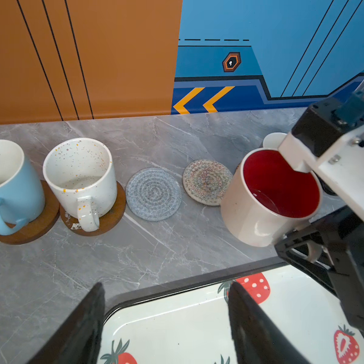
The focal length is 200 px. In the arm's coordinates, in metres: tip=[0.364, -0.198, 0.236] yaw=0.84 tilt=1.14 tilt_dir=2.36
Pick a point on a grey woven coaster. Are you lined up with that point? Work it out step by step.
Grey woven coaster: pixel (153, 193)
Going straight down, the gripper lands at: (148, 332)
Gap right in the image ~ -0.001 m
Gap up in the image ~ 0.197 m
Image right, in the arm's axes = (cos(yaw), sin(yaw)) = (cos(0.84), sin(0.84)) = (0.667, 0.745)
Image up, in the arm's axes = (-sin(yaw), cos(yaw)) = (-0.745, 0.667)
Move = gap right * image right + gap up * image up = -0.001 * (0.667, 0.745) + 0.197 * (-0.745, 0.667) = (-0.147, 0.131) m
New position = tip + move = (0.364, -0.198) + (-0.147, 0.131) = (0.217, -0.067) m
Distance to move = sqrt((-0.147)**2 + 0.131**2) = 0.197 m
Lined up (within 0.02 m)? 0.197 >= 0.02, so no
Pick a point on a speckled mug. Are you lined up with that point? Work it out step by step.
Speckled mug: pixel (83, 180)
Going straight down, the gripper lands at: (148, 332)
Gap right in the image ~ -0.126 m
Gap up in the image ~ 0.205 m
Image right, in the arm's axes = (cos(yaw), sin(yaw)) = (cos(0.84), sin(0.84)) = (0.667, 0.745)
Image up, in the arm's axes = (-sin(yaw), cos(yaw)) = (-0.745, 0.667)
Move = gap right * image right + gap up * image up = -0.126 * (0.667, 0.745) + 0.205 * (-0.745, 0.667) = (-0.237, 0.043) m
New position = tip + move = (0.364, -0.198) + (-0.237, 0.043) = (0.127, -0.155) m
Distance to move = sqrt((-0.237)**2 + 0.043**2) = 0.241 m
Lined up (within 0.02 m)? 0.241 >= 0.02, so no
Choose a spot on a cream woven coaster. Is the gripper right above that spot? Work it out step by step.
Cream woven coaster: pixel (207, 181)
Going straight down, the gripper lands at: (148, 332)
Gap right in the image ~ 0.105 m
Gap up in the image ~ 0.228 m
Image right, in the arm's axes = (cos(yaw), sin(yaw)) = (cos(0.84), sin(0.84)) = (0.667, 0.745)
Image up, in the arm's axes = (-sin(yaw), cos(yaw)) = (-0.745, 0.667)
Move = gap right * image right + gap up * image up = 0.105 * (0.667, 0.745) + 0.228 * (-0.745, 0.667) = (-0.100, 0.230) m
New position = tip + move = (0.364, -0.198) + (-0.100, 0.230) = (0.264, 0.032) m
Distance to move = sqrt((-0.100)**2 + 0.230**2) = 0.251 m
Lined up (within 0.02 m)? 0.251 >= 0.02, so no
